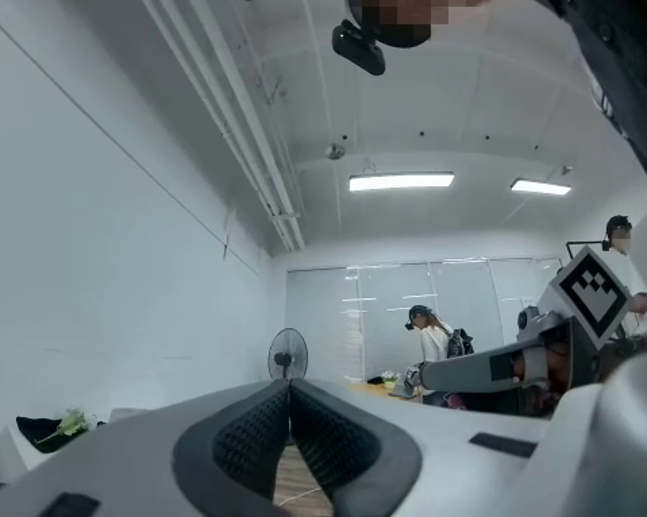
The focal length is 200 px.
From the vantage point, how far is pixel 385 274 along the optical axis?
112.81 inches

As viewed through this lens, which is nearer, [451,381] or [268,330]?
[451,381]

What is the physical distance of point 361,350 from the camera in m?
2.473

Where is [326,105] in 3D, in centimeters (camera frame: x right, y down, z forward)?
(6.4, -125.1, 151.1)

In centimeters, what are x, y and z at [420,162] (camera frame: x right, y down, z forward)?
(132.4, -128.8, 261.5)

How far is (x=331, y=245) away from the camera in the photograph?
309.0cm

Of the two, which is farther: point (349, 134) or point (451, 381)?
point (349, 134)

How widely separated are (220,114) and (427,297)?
304.0 cm

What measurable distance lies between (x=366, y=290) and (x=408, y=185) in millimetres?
1419

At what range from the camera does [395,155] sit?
252.0 cm

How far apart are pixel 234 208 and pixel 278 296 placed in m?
1.377

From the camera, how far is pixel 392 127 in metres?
2.430

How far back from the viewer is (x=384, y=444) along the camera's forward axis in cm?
5.2

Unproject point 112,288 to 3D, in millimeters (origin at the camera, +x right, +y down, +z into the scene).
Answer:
(-1006, 118, 661)

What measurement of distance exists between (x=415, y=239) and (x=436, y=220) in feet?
1.745

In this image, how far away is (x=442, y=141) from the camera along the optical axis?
2529 mm

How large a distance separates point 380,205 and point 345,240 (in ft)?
2.779

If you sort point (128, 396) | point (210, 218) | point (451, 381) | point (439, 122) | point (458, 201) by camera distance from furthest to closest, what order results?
1. point (458, 201)
2. point (439, 122)
3. point (210, 218)
4. point (128, 396)
5. point (451, 381)

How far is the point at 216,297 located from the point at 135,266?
829mm

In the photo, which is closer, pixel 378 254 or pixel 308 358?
pixel 308 358

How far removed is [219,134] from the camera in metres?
1.859

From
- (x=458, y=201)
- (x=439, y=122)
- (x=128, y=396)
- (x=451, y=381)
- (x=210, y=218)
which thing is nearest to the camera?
(x=451, y=381)

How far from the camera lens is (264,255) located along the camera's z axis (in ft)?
9.299
